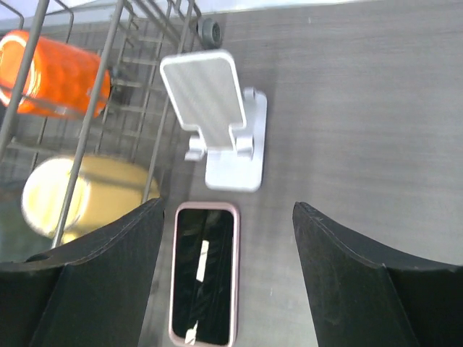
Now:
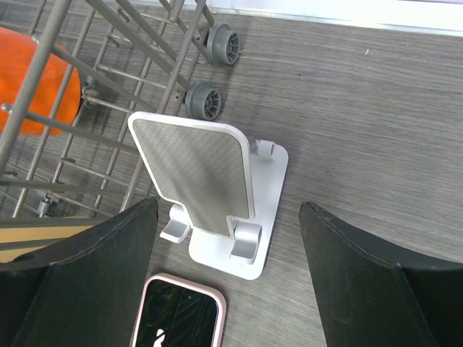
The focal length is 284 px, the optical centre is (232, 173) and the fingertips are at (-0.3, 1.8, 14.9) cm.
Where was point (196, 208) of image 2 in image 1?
[207, 127]
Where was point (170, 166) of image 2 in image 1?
[188, 95]
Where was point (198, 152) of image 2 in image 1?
[206, 77]
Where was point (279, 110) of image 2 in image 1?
[256, 72]
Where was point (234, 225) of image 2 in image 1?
[234, 136]
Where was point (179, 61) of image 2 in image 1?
[183, 38]
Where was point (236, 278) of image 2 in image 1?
[242, 194]
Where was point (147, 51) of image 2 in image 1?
[159, 29]
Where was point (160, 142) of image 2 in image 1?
[180, 78]
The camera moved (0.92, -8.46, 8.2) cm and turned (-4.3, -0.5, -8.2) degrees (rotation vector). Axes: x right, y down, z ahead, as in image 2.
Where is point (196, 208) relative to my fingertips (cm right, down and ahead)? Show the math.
In image 1: (207, 127)
Lens distortion: small
Corrected for the turn = (207, 127) rotated by (4.3, 0.5, 8.2) degrees = (218, 102)
Disparity in y = 102 - 208 = -106 px
Pixels from centre = 102 - 173 = -71 px
Depth = (focal length * move down - pixels from centre * move ahead) / disparity = (284 * (-8.46) - (-71) * 8.2) / (-106) = (-2402.64 - (-582.2)) / (-106) = -1820.44 / (-106) = 17.2 cm
Right of the camera = (x - centre x) * depth / focal length = (196 - 232) * 17.2 / 284 = -2.2 cm
Down from the camera = (y - centre y) * depth / focal length = (208 - 173) * 17.2 / 284 = 2.1 cm
From the fingertips = (right, down, depth) - fingertips = (-2.2, 2.1, 17.2) - (-0.3, 1.8, 14.9) = (-1.9, 0.3, 2.3) cm
If I closed now, would that point be between the fingertips? no
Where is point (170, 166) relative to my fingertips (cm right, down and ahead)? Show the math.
In image 1: (188, 95)
Lens distortion: small
Corrected for the turn = (188, 95) rotated by (4.3, 0.5, 8.2) degrees = (203, 66)
Disparity in y = 66 - 166 = -100 px
Pixels from centre = 66 - 173 = -107 px
Depth = (focal length * move down - pixels from centre * move ahead) / disparity = (284 * (-8.46) - (-107) * 8.2) / (-100) = (-2402.64 - (-877.4)) / (-100) = -1525.24 / (-100) = 15.3 cm
Right of the camera = (x - centre x) * depth / focal length = (170 - 232) * 15.3 / 284 = -3.3 cm
Down from the camera = (y - centre y) * depth / focal length = (166 - 173) * 15.3 / 284 = -0.4 cm
From the fingertips = (right, down, depth) - fingertips = (-3.3, -0.4, 15.3) - (-0.3, 1.8, 14.9) = (-3.0, -2.2, 0.4) cm
If I closed now, would that point be between the fingertips? no
